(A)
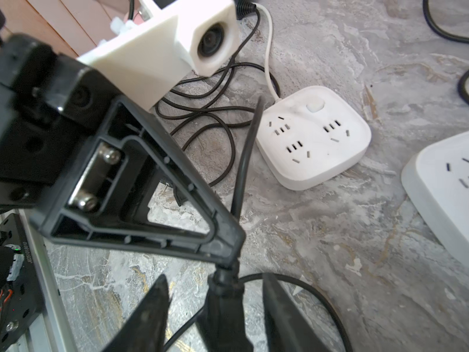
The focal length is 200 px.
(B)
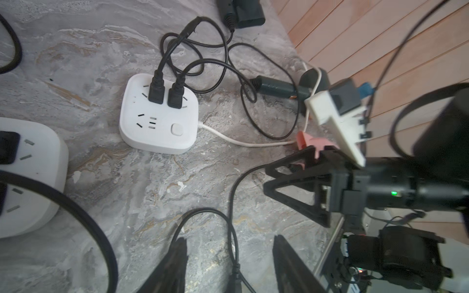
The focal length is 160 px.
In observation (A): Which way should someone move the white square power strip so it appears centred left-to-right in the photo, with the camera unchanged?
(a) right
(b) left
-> b
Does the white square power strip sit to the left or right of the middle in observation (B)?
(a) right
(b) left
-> b
